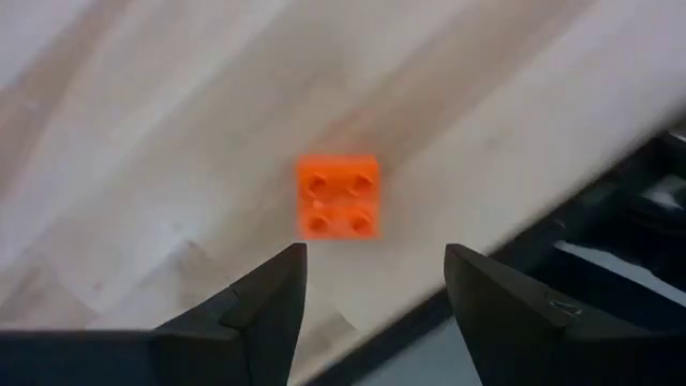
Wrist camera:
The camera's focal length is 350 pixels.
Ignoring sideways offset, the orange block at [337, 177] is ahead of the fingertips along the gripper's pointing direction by 3 centimetres.
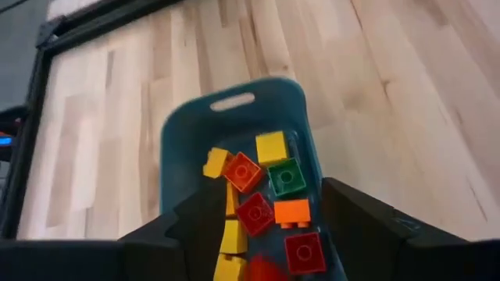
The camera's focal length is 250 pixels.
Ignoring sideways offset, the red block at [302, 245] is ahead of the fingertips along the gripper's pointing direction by 9 centimetres.
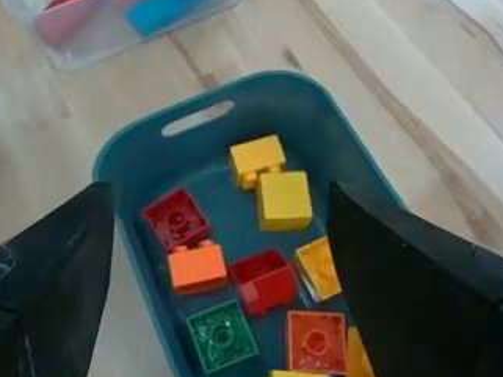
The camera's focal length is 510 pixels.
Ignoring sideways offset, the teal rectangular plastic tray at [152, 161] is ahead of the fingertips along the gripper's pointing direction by 20 centimetres.
